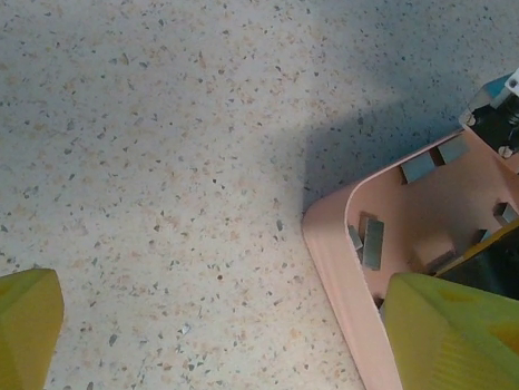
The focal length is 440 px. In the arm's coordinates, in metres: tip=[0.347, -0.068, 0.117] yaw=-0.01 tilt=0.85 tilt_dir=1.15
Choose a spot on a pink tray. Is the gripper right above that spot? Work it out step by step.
Pink tray: pixel (432, 214)
Spot straight below the gripper: (121, 277)
Error right in the picture ≈ 0.185 m
Error up in the picture ≈ 0.035 m
Picture right, in the arm's axes = (cos(yaw), sin(yaw)) = (cos(-0.01), sin(-0.01)) = (1.000, -0.010)
Picture up, in the arm's axes = (-sin(yaw), cos(yaw)) = (0.010, 1.000)
Move = error right × picture right + error up × picture up = 0.185 × (1.000, -0.010) + 0.035 × (0.010, 1.000) = (0.185, 0.033) m
Target = tip + move = (0.347, -0.068) + (0.185, 0.033) = (0.532, -0.035) m
Length of the move = √(0.185² + 0.033²) = 0.188 m
Lined up (within 0.02 m)? 0.188 ≥ 0.02, so no
